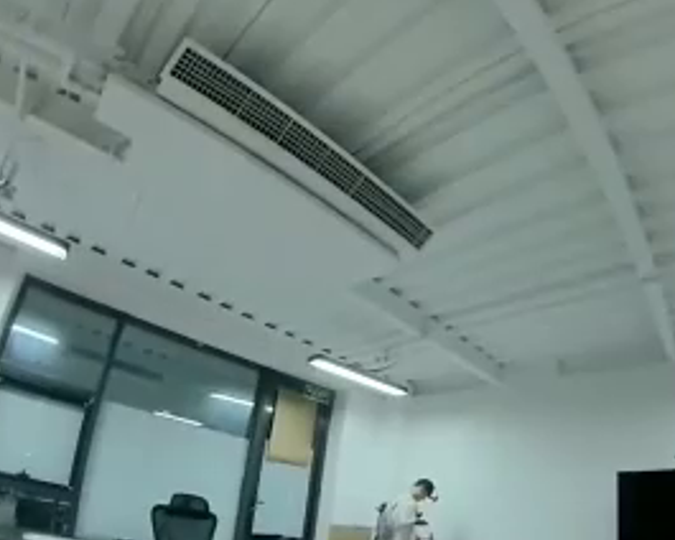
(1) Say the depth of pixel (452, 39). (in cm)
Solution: 149.0 centimeters.
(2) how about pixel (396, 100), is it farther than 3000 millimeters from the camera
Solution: Nope.
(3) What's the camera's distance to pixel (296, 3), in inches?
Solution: 58.7 inches.
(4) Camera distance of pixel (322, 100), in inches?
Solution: 73.4 inches.
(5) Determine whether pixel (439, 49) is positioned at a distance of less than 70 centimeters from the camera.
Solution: Nope.
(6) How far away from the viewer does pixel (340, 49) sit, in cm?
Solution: 163.6 centimeters.
